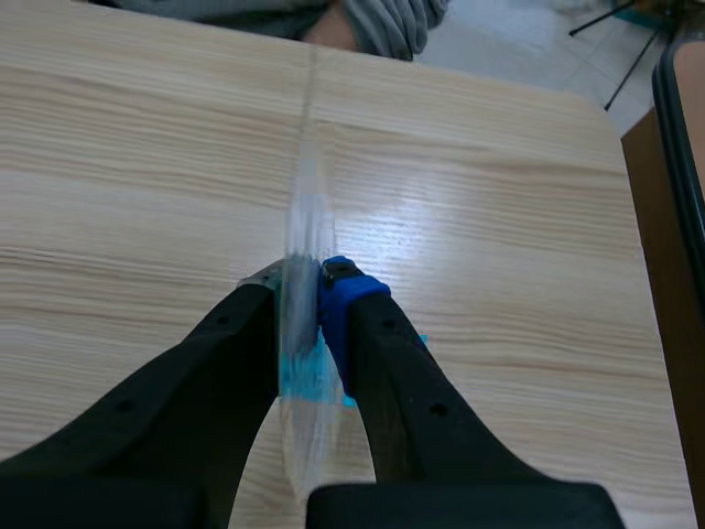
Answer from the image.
Operator: From the camera, how far is the surface at (192, 152)?
Options: 14 cm | 7 cm | 29 cm
Robot: 29 cm
Operator: I want to know how far the surface at (611, 460) is from the camera.
Options: 113 cm | 238 cm | 26 cm | 54 cm
Robot: 26 cm
Operator: I'd like the distance from the camera to the surface at (373, 183).
Options: 72 cm | 31 cm | 47 cm
Robot: 31 cm
Operator: Depth estimate for the surface at (579, 278), please.
Options: 30 cm | 65 cm
Robot: 30 cm
Operator: distance the surface at (611, 460) and the surface at (683, 377)
Options: 5 cm | 9 cm
Robot: 9 cm
Operator: Which sits in front relative to the camera, the surface at (683, 377) or the surface at (117, 327)?
Options: the surface at (117, 327) | the surface at (683, 377)
Robot: the surface at (117, 327)
Operator: What depth does the camera see the surface at (117, 187) at?
Options: 27 cm | 51 cm
Robot: 27 cm
